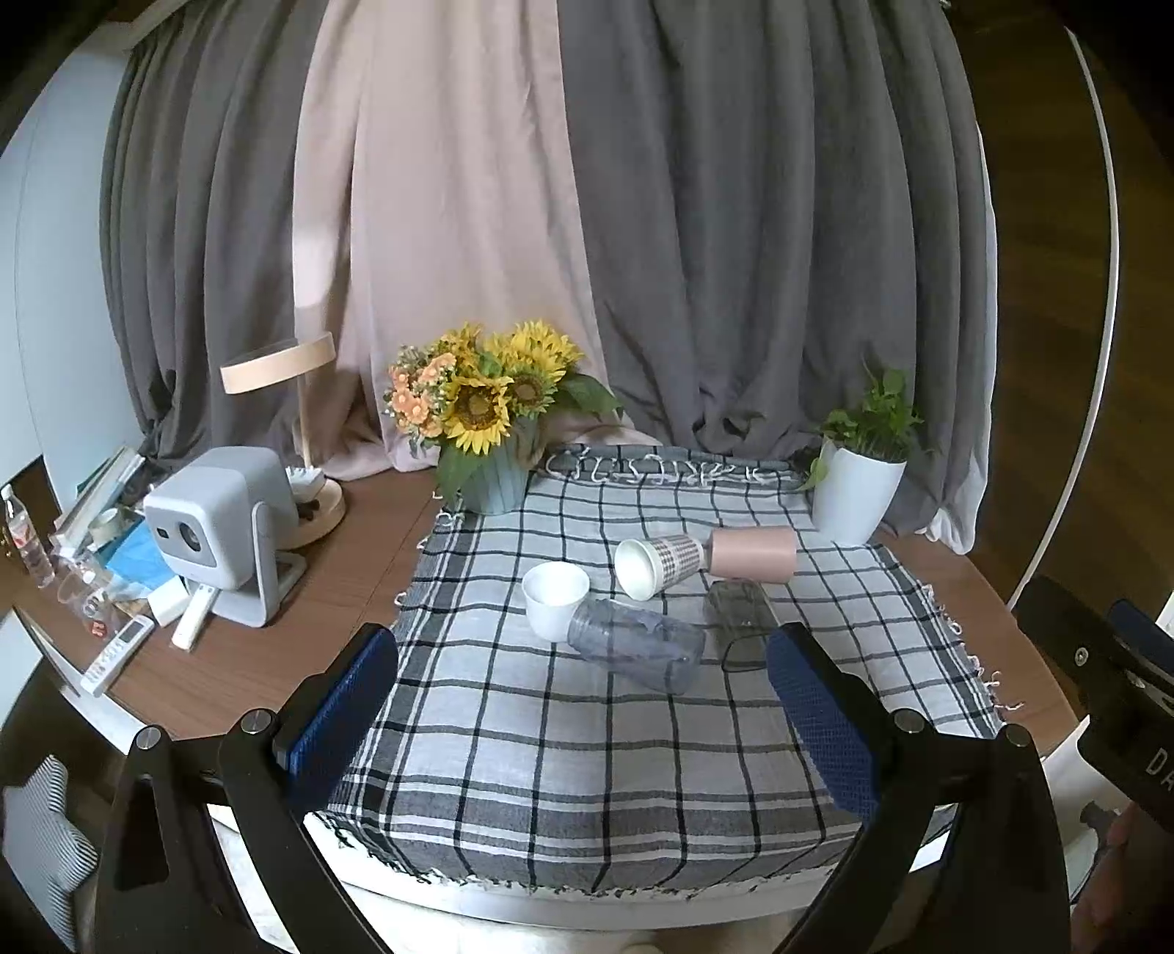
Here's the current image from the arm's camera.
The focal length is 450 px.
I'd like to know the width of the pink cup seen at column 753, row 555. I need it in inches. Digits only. 2.6
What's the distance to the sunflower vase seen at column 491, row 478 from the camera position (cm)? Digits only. 62.6
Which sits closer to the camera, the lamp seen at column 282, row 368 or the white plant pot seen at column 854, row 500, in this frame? lamp
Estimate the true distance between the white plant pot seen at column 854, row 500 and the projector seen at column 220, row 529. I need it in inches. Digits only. 31.4
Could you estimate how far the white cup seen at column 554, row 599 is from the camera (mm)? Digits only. 464
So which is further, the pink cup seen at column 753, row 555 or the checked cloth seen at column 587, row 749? pink cup
